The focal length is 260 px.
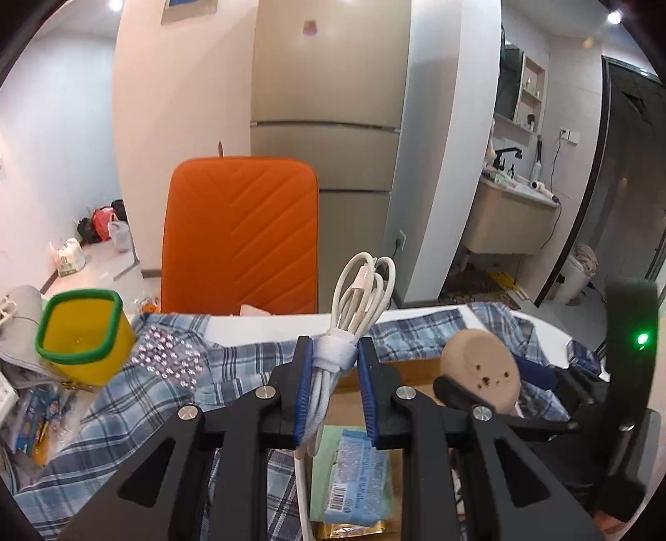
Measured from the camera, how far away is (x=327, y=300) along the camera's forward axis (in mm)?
1192

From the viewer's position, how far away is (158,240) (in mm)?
1381

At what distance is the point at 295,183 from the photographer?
452mm

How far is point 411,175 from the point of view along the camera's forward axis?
1.246m

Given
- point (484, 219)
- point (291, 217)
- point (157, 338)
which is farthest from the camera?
point (484, 219)

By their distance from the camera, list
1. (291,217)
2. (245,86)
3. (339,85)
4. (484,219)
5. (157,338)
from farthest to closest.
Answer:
1. (484,219)
2. (245,86)
3. (339,85)
4. (291,217)
5. (157,338)

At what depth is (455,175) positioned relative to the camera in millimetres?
1010

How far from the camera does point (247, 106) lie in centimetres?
105.3

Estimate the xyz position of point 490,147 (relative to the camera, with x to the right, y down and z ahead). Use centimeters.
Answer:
(75.0, -59.4, 95.3)

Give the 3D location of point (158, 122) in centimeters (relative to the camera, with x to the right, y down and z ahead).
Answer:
(-93.6, -81.0, 96.6)

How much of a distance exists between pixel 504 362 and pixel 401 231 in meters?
1.320

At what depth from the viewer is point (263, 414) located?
0.067 m

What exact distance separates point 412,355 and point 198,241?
1.565 feet

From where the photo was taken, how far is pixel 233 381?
0.259 m

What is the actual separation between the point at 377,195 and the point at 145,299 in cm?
154.0

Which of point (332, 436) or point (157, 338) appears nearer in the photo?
point (332, 436)

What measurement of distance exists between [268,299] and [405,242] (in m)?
1.025

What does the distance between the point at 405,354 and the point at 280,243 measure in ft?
1.012

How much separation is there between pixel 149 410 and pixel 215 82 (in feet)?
4.555

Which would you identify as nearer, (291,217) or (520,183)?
(291,217)

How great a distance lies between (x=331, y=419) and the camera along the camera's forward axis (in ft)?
0.773

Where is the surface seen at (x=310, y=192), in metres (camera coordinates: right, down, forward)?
(-0.041, -0.144, 0.456)

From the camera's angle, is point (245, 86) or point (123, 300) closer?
point (245, 86)
